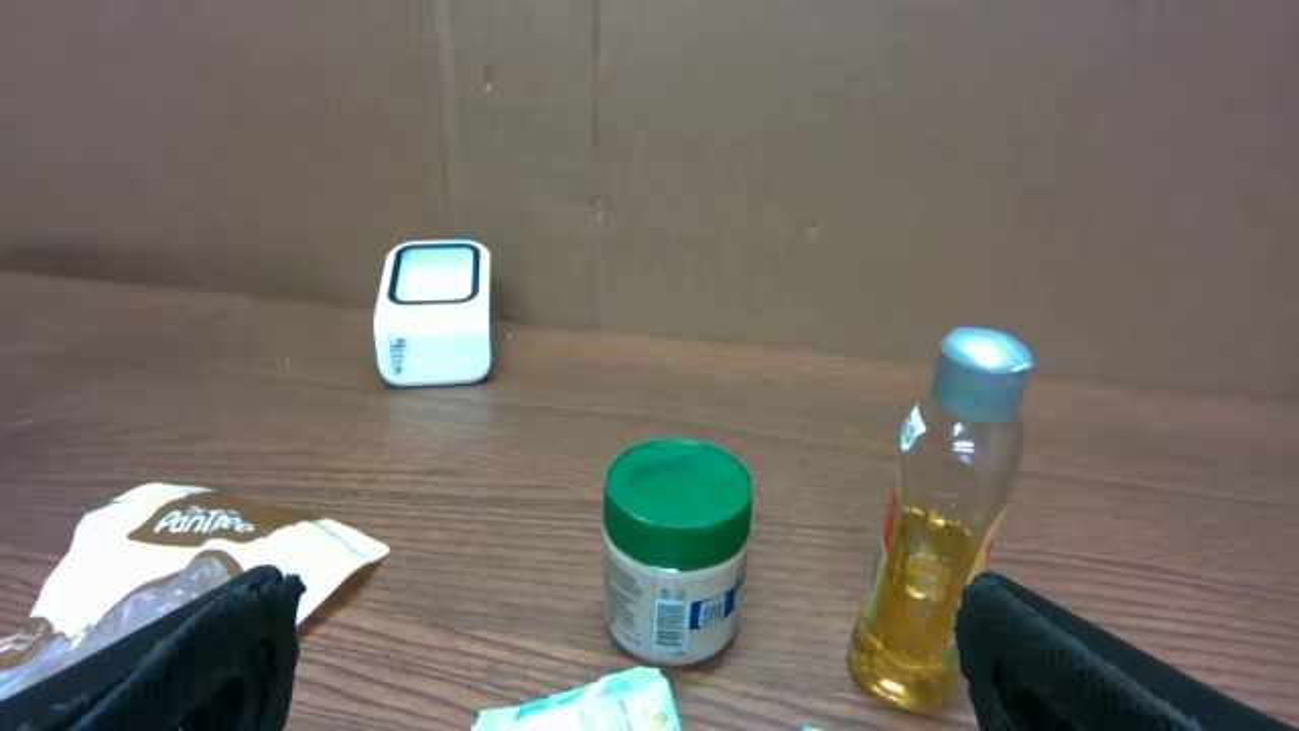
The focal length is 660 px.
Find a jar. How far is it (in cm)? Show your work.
Pixel: (678, 486)
Opposite edges: (669, 662), (681, 439)
Span in pixels = √((681 - 669)² + (662 - 439)²) = 223 px
Real span ≈ 9.9 cm
Distance = focal length × real span / span in pixels = 660 × 9.9 / 223 = 29.3 cm
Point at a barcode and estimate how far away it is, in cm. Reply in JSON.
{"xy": [670, 610], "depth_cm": 28.0}
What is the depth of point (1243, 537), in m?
0.393
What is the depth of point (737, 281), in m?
0.609
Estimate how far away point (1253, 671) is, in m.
0.306
